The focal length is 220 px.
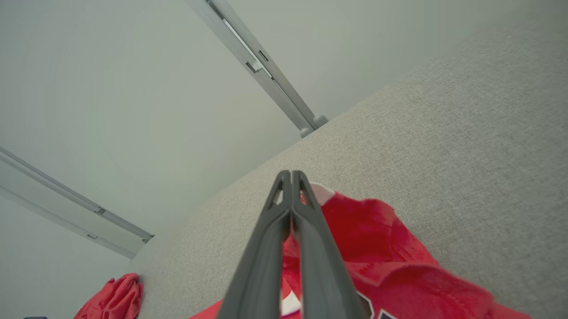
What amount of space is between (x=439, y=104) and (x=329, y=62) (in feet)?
1.376

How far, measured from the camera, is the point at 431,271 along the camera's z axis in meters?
0.106

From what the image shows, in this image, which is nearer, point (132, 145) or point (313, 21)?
point (313, 21)

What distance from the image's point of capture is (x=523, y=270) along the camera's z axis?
0.357ft

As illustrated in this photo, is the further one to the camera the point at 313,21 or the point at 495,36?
the point at 313,21

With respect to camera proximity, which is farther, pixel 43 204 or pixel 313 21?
pixel 43 204

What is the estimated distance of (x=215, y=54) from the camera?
574 mm

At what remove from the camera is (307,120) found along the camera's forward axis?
688 mm

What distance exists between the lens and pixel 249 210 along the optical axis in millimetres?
323

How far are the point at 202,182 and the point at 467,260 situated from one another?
81.1cm

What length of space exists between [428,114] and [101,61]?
0.767 metres

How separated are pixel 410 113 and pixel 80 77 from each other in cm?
82.2

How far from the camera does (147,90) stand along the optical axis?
2.050 ft

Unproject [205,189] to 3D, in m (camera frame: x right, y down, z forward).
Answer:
(-0.301, 0.120, 0.842)

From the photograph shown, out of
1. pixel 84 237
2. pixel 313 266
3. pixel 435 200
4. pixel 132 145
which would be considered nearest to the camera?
pixel 313 266

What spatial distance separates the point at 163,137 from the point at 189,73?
24.0cm

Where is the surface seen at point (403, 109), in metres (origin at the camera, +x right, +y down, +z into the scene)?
(0.141, -0.058, 0.256)

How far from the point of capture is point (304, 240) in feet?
0.228

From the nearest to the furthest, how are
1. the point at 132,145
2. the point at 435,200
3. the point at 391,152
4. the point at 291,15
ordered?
the point at 435,200, the point at 391,152, the point at 291,15, the point at 132,145

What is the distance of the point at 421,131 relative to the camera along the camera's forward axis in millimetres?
215

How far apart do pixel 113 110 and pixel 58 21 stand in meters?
0.250

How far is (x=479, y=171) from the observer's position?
156 mm

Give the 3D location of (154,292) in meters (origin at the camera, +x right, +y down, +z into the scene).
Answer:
(-0.214, 0.222, 0.355)
